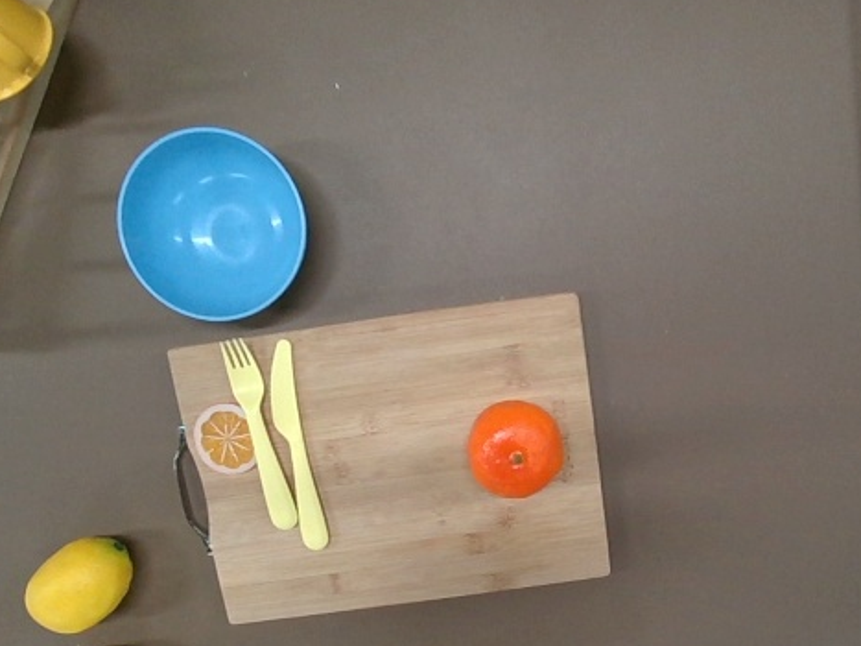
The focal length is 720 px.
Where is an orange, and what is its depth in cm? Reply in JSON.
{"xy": [515, 438], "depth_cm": 52.1}
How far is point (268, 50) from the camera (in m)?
0.535
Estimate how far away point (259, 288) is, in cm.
54.1
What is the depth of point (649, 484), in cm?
59.9
